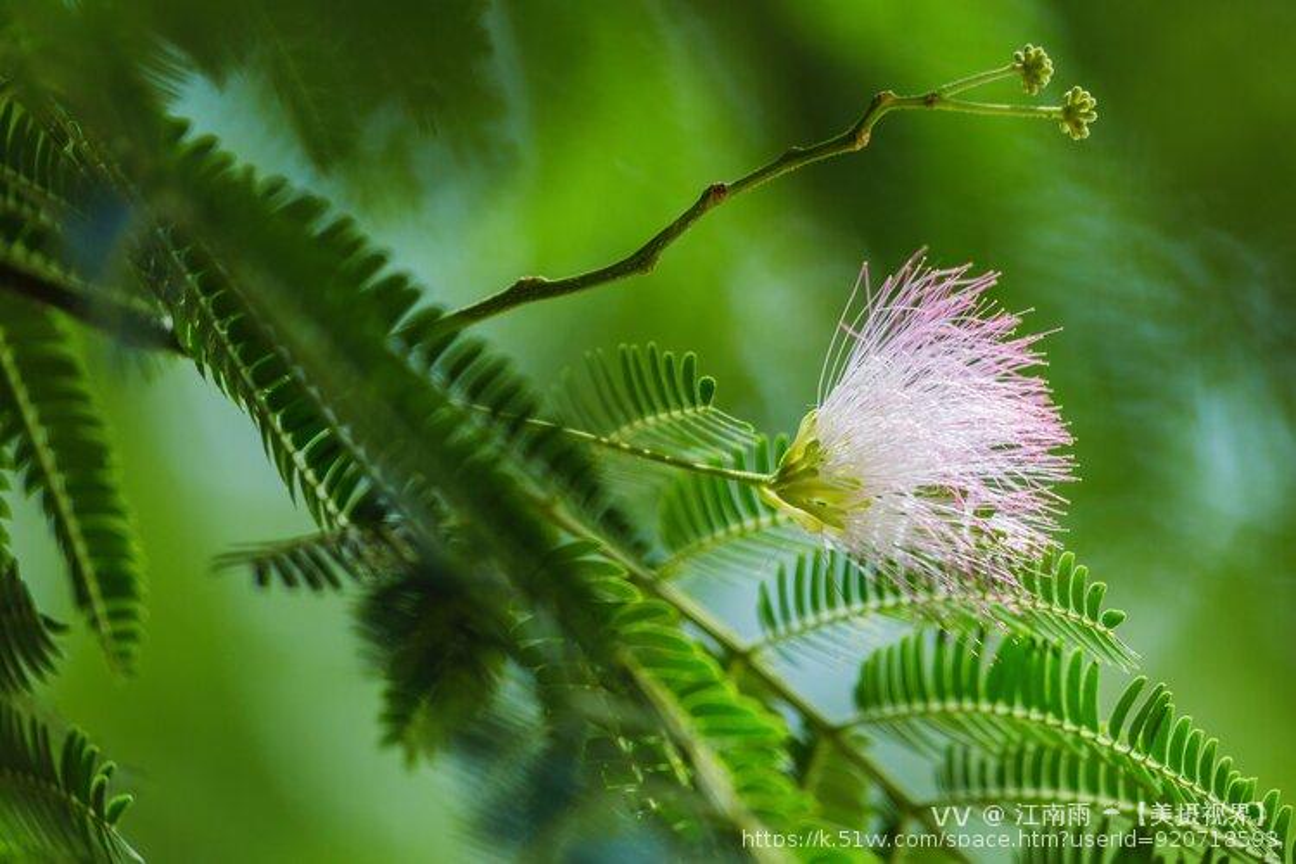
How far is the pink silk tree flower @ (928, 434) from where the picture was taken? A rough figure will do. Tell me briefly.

Roughly 32 cm.

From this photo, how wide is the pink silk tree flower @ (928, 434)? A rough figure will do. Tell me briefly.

That'd be about 4 cm.

